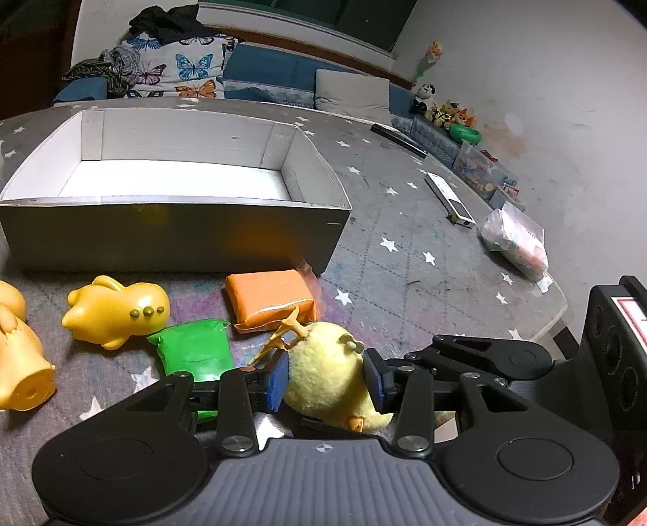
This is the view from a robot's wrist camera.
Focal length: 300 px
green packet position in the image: [194, 352]
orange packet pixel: [271, 299]
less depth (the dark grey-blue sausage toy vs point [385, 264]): dark grey-blue sausage toy not found
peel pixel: no peel in this image
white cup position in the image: no white cup visible
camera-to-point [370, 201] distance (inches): 16
